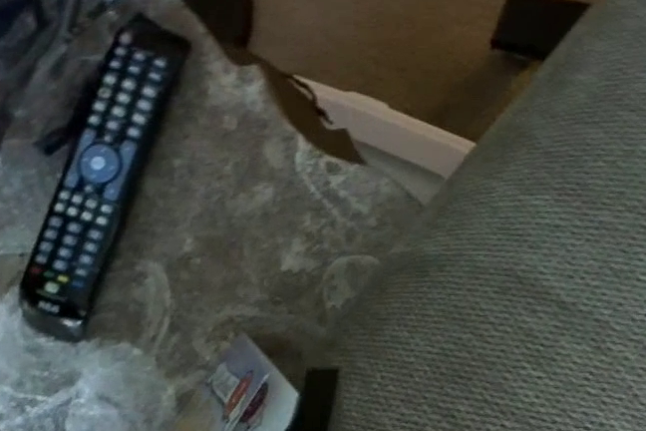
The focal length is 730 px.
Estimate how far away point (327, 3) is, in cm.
114.8
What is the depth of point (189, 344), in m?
0.470
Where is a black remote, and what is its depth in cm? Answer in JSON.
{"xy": [149, 52], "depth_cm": 47.8}
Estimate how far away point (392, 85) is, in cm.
110.1
